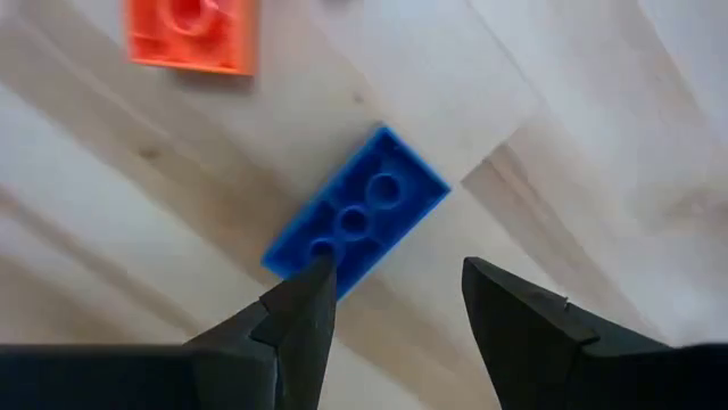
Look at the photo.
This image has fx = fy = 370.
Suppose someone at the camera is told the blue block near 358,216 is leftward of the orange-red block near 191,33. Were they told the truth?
no
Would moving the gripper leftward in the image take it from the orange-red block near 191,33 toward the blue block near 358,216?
no
